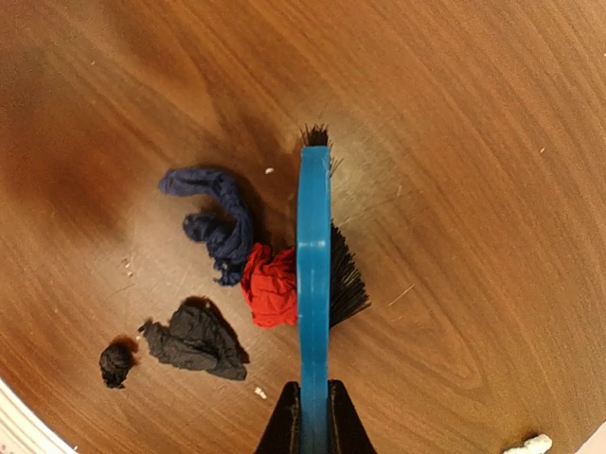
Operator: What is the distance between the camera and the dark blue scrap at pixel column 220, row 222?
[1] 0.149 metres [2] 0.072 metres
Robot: 1
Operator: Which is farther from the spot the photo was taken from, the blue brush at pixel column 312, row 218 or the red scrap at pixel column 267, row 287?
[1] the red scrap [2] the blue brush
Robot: 1
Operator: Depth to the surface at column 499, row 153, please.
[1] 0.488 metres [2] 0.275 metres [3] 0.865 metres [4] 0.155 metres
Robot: 4
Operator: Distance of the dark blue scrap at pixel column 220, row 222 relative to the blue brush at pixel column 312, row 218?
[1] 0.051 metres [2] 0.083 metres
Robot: 2
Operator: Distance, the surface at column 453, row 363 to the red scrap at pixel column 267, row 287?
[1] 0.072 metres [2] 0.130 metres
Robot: 2
